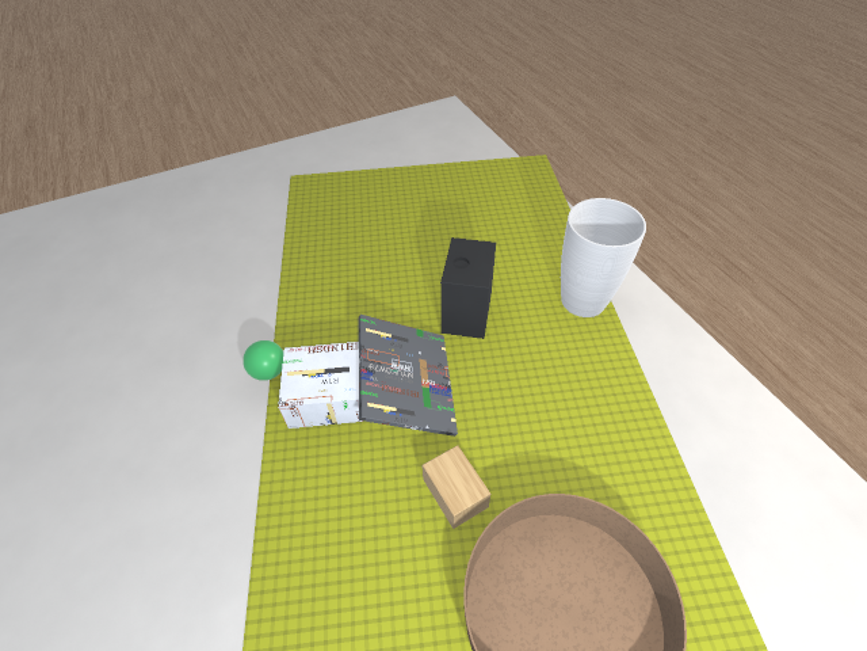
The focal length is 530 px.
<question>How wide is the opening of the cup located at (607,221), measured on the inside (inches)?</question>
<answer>Approximately 3 inches</answer>
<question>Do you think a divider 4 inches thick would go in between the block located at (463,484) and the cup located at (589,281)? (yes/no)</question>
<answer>Yes</answer>
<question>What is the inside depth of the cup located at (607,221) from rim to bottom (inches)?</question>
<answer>Approximately 4 inches</answer>
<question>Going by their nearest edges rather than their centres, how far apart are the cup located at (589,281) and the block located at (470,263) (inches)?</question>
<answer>Approximately 3 inches</answer>
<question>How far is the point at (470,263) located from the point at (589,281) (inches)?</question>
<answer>Approximately 5 inches</answer>
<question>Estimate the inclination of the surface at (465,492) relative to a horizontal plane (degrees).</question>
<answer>Approximately 0 degrees</answer>
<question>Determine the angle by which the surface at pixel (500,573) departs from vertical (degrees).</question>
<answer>Approximately 90 degrees</answer>
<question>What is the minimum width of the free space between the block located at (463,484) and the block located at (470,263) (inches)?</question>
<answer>Approximately 6 inches</answer>
